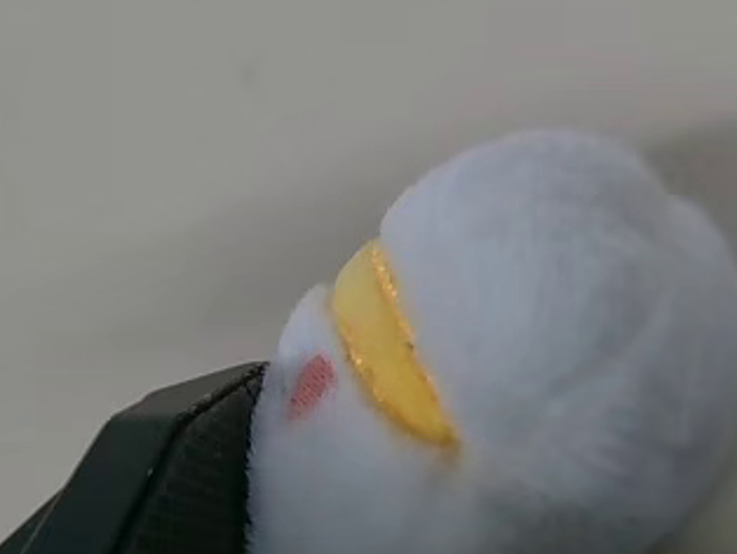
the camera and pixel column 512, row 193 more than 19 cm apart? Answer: no
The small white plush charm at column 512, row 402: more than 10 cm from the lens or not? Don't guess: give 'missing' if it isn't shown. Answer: no
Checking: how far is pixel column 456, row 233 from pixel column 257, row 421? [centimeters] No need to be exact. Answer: 3 cm
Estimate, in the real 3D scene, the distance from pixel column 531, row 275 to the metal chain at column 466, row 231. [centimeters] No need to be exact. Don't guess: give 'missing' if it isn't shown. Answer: missing
